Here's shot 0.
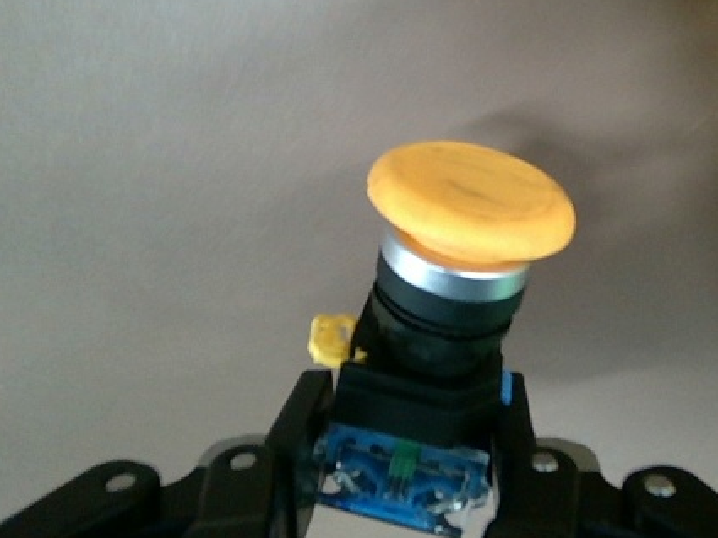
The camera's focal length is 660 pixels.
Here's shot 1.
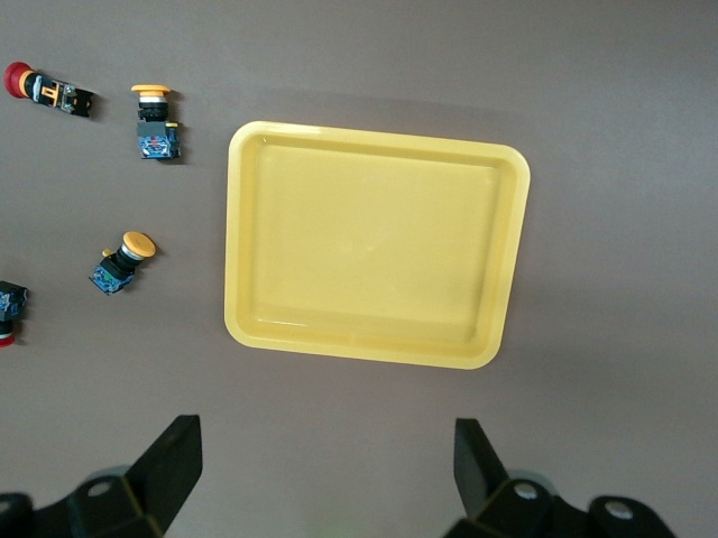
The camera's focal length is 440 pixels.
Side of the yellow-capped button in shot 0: right.
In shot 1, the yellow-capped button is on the left.
